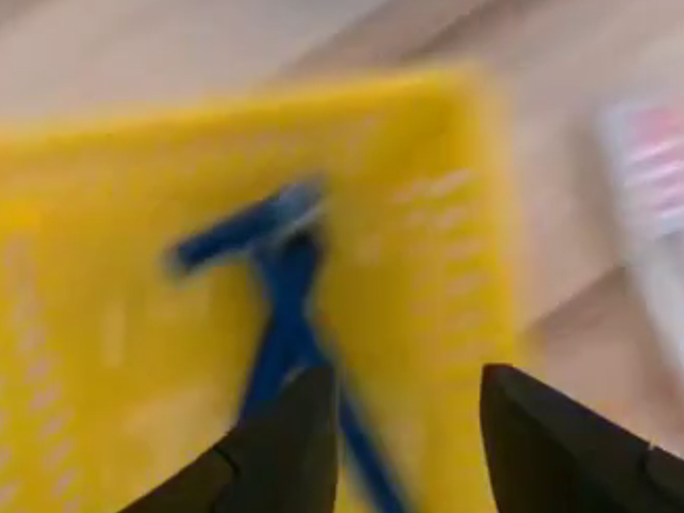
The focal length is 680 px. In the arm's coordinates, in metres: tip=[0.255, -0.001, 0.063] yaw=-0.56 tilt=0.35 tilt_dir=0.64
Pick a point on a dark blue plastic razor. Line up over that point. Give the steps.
Dark blue plastic razor: at (301, 340)
Spot straight below the gripper: (356, 349)
Offset right in the image: about -0.015 m
Offset up in the image: about 0.003 m
Image right, in the arm's axes = (cos(yaw), sin(yaw)) = (cos(-0.56), sin(-0.56)) = (0.847, -0.531)
Image up, in the arm's axes = (-sin(yaw), cos(yaw)) = (0.531, 0.847)
Move = offset right * image right + offset up * image up = -0.015 * (0.847, -0.531) + 0.003 * (0.531, 0.847) = (-0.011, 0.011) m
Target = tip + move = (0.255, -0.001) + (-0.011, 0.011) = (0.244, 0.010) m
Distance to move = sqrt((-0.011)^2 + 0.011^2) = 0.016 m
Lined up before moving (within 0.02 m)? 0.016 < 0.02, so yes
